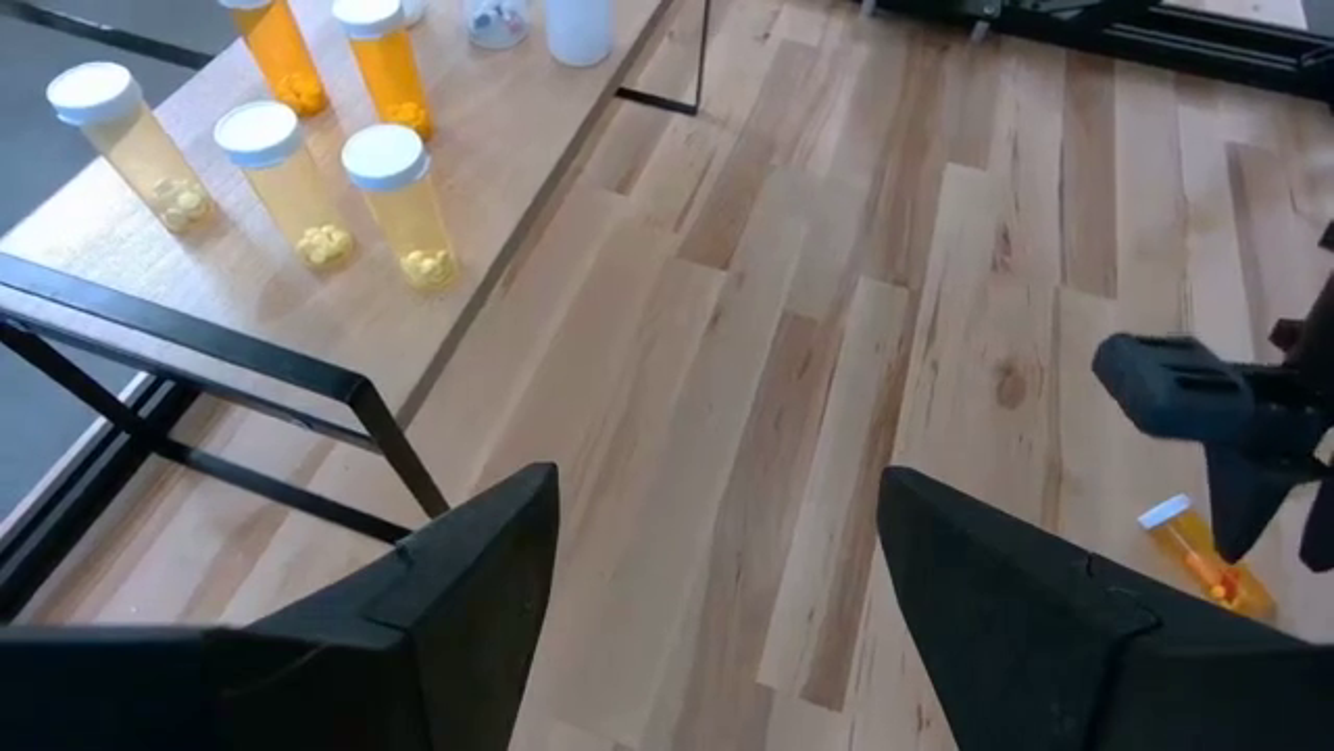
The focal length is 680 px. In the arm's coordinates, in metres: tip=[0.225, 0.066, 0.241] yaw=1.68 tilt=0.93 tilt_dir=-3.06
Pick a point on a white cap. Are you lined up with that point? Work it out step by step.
White cap: at (94, 94)
Where the gripper would land if it went straight down: (680, 711)
Offset right in the image ~ -0.207 m
Offset up in the image ~ 0.165 m
Image right, in the arm's axes = (cos(yaw), sin(yaw)) = (cos(1.68), sin(1.68)) = (-0.109, 0.994)
Image up, in the arm's axes = (-sin(yaw), cos(yaw)) = (-0.994, -0.109)
Move = offset right * image right + offset up * image up = -0.207 * (-0.109, 0.994) + 0.165 * (-0.994, -0.109) = (-0.141, -0.224) m
Goal = tip + move = (0.225, 0.066) + (-0.141, -0.224) = (0.084, -0.158) m
Distance to move = sqrt((-0.141)**2 + (-0.224)**2) = 0.265 m
Lined up (within 0.02 m)? 0.265 >= 0.02, so no
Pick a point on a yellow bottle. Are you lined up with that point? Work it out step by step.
Yellow bottle: at (386, 163)
Where the gripper would land if it went straight down: (680, 711)
Offset right in the image ~ -0.101 m
Offset up in the image ~ 0.134 m
Image right, in the arm's axes = (cos(yaw), sin(yaw)) = (cos(1.68), sin(1.68)) = (-0.109, 0.994)
Image up, in the arm's axes = (-sin(yaw), cos(yaw)) = (-0.994, -0.109)
Move = offset right * image right + offset up * image up = -0.101 * (-0.109, 0.994) + 0.134 * (-0.994, -0.109) = (-0.122, -0.115) m
Goal = tip + move = (0.225, 0.066) + (-0.122, -0.115) = (0.103, -0.049) m
Distance to move = sqrt((-0.122)**2 + (-0.115)**2) = 0.168 m
Lined up (within 0.02 m)? 0.168 >= 0.02, so no
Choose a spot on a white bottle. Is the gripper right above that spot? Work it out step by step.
White bottle: at (580, 44)
Where the gripper would land if it went straight down: (680, 711)
Offset right in the image ~ -0.053 m
Offset up in the image ~ 0.285 m
Image right, in the arm's axes = (cos(yaw), sin(yaw)) = (cos(1.68), sin(1.68)) = (-0.109, 0.994)
Image up, in the arm's axes = (-sin(yaw), cos(yaw)) = (-0.994, -0.109)
Move = offset right * image right + offset up * image up = -0.053 * (-0.109, 0.994) + 0.285 * (-0.994, -0.109) = (-0.278, -0.084) m
Goal = tip + move = (0.225, 0.066) + (-0.278, -0.084) = (-0.053, -0.018) m
Distance to move = sqrt((-0.278)**2 + (-0.084)**2) = 0.290 m
Lined up (within 0.02 m)? 0.290 >= 0.02, so no
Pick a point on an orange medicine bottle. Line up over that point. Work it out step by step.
Orange medicine bottle: at (1174, 524)
Where the gripper would land if it went straight down: (680, 711)
Offset right in the image ~ 0.284 m
Offset up in the image ~ 0.096 m
Image right, in the arm's axes = (cos(yaw), sin(yaw)) = (cos(1.68), sin(1.68)) = (-0.109, 0.994)
Image up, in the arm's axes = (-sin(yaw), cos(yaw)) = (-0.994, -0.109)
Move = offset right * image right + offset up * image up = 0.284 * (-0.109, 0.994) + 0.096 * (-0.994, -0.109) = (-0.126, 0.272) m
Goal = tip + move = (0.225, 0.066) + (-0.126, 0.272) = (0.099, 0.338) m
Distance to move = sqrt((-0.126)**2 + 0.272**2) = 0.300 m
Already lined up (within 0.02 m)? 0.300 >= 0.02, so no
